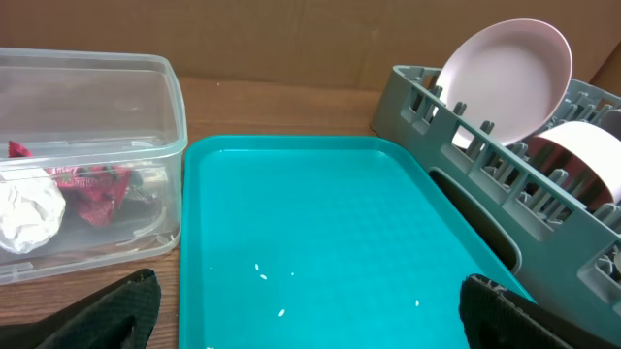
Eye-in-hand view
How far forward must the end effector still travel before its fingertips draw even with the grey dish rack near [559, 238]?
Something like 15.6 centimetres.
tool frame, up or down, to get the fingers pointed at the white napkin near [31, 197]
Move the gripper down.
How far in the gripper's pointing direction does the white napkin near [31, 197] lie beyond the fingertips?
It's 12.2 centimetres.
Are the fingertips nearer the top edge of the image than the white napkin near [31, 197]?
No.
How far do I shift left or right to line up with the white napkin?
Looks like 20.0 centimetres left.
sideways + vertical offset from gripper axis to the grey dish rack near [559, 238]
Move 22.3 centimetres right and 10.2 centimetres down.
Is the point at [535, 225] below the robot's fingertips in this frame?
No.
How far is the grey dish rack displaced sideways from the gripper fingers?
For the grey dish rack: 22.3 centimetres right.
